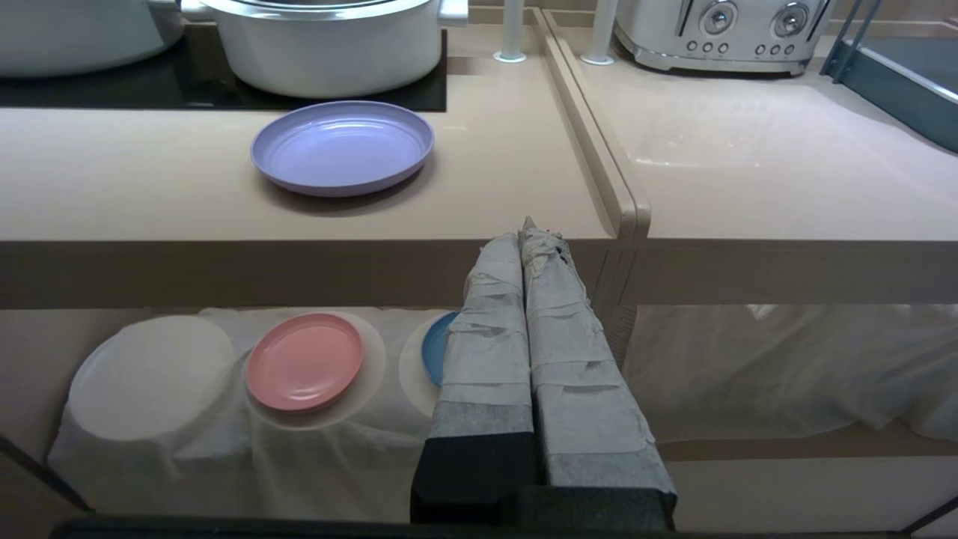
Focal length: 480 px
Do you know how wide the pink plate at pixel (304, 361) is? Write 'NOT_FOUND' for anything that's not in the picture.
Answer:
That'd be about 19.6 centimeters.
